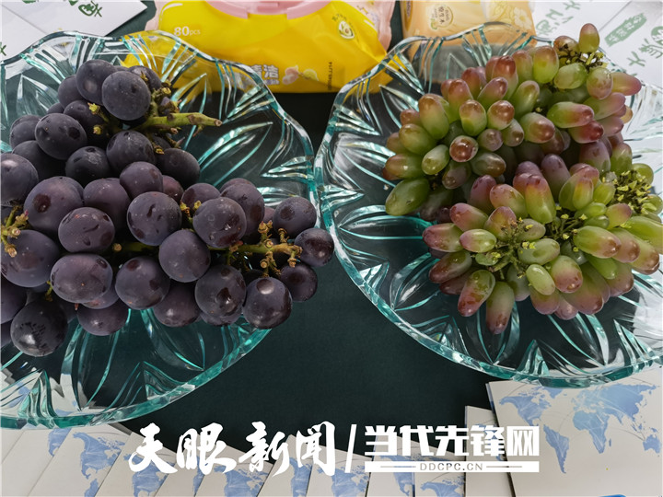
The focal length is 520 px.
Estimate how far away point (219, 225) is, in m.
0.256
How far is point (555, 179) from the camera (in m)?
0.310
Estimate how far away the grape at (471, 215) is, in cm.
30.5
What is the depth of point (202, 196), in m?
0.302
